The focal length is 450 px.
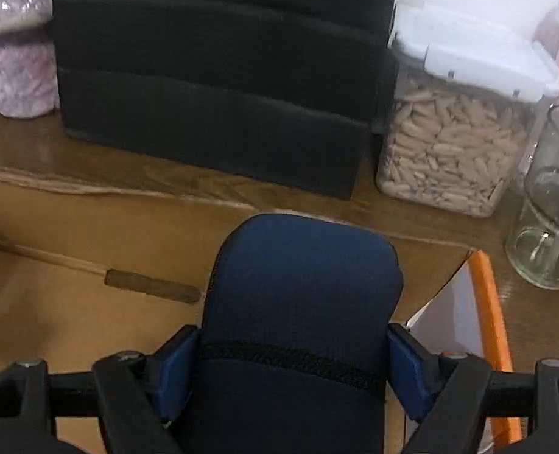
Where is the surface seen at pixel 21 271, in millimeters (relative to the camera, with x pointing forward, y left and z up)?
(251, 162, -28)

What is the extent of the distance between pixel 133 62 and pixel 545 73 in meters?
0.293

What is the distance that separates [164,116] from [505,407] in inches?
12.12

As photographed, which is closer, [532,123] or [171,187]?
[532,123]

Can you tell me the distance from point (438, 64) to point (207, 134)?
17.3 cm

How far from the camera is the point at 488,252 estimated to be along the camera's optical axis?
0.301 metres

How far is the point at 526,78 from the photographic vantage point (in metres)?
0.240

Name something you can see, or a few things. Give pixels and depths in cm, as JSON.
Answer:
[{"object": "navy pouch", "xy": [301, 310], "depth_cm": 12.7}, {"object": "cardboard box", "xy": [60, 323], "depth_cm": 22.9}]

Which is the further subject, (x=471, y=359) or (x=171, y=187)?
(x=171, y=187)

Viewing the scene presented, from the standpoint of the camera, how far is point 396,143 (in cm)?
30.5

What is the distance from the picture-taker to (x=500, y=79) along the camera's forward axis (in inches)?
9.59

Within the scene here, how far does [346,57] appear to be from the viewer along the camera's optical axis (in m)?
0.265

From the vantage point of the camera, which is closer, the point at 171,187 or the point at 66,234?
the point at 66,234

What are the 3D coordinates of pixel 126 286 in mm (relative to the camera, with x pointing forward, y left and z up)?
(251, 88, -35)

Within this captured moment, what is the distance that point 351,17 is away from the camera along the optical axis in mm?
247

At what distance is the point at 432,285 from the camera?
0.715 feet

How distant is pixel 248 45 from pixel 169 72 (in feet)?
0.217

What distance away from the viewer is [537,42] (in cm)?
30.4
